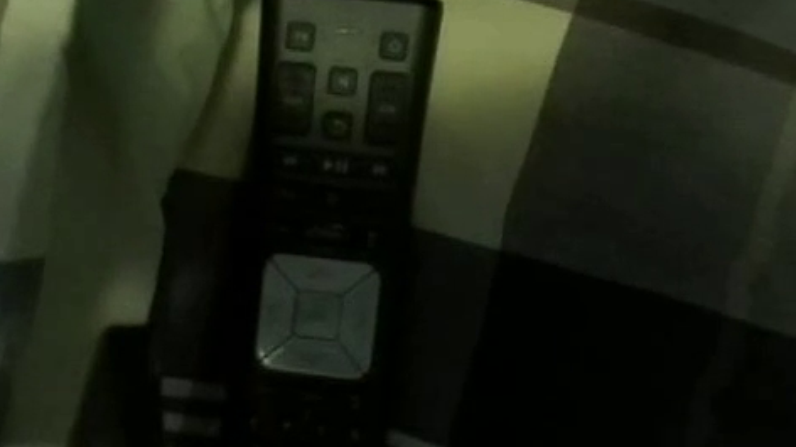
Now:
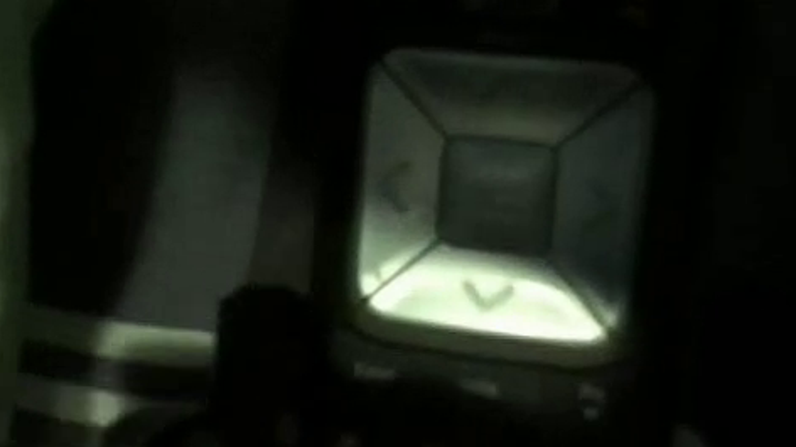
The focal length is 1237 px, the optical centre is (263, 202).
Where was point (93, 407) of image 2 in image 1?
hidden
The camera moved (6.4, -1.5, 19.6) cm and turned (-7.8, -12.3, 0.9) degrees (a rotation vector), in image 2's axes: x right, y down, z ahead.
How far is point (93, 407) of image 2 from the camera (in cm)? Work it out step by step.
Same point in image 1: hidden, so can't triangulate
Estimated depth ≈ 17.1 cm
